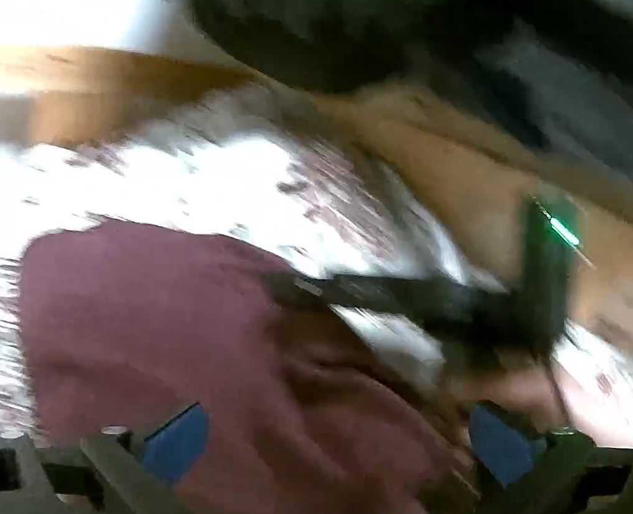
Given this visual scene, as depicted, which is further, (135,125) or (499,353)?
(135,125)

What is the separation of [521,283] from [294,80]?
11.92 inches

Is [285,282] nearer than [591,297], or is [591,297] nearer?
[285,282]

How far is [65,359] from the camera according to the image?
9.88 inches

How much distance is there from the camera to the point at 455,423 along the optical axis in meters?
0.245

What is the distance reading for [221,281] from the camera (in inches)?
13.41

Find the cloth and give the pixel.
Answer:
(159, 339)

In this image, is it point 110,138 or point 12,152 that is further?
point 110,138

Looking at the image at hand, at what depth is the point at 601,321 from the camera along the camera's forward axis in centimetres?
47.0

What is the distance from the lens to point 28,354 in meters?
0.246

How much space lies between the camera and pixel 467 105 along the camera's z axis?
48.7cm

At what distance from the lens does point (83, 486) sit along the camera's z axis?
0.258ft

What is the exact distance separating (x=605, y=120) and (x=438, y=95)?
0.203 metres

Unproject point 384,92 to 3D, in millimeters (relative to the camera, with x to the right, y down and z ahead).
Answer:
(90, -224, 601)

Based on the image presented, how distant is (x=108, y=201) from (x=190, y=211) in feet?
0.264

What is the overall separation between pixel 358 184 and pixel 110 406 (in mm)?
368

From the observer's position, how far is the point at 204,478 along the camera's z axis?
0.225 meters

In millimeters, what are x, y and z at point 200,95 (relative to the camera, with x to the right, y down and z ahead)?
(-155, -218, 585)
